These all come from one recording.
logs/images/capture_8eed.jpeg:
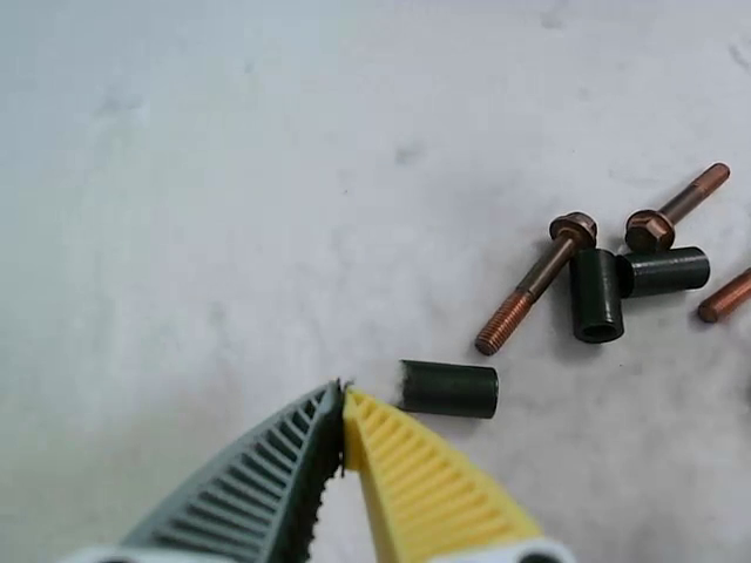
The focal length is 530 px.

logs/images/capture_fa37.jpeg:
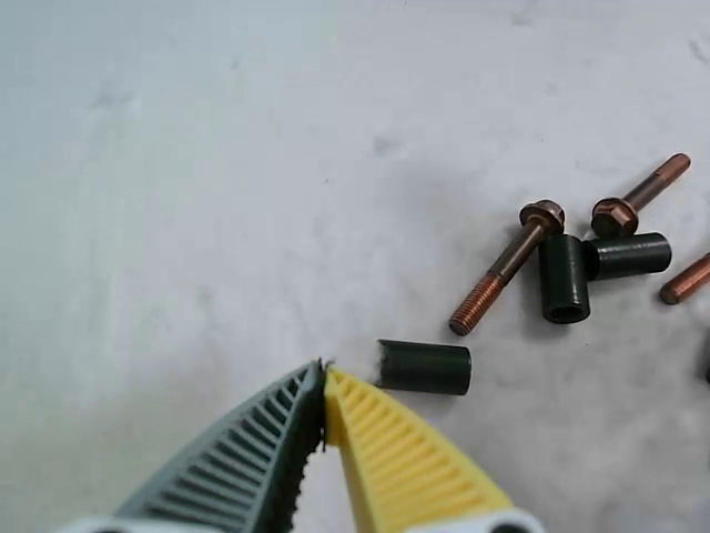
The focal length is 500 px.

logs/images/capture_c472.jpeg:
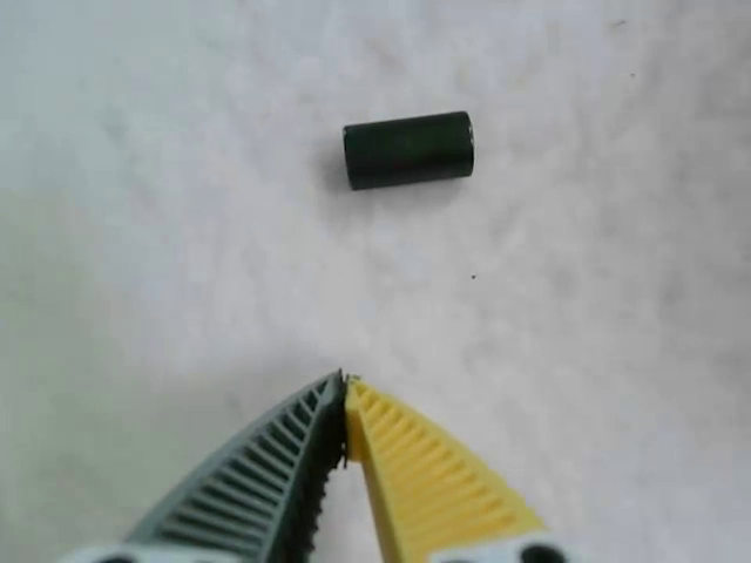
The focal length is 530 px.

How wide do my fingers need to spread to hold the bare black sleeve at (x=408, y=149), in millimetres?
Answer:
17
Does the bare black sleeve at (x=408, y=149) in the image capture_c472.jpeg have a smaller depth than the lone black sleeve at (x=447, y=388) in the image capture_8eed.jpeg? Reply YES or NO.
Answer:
YES
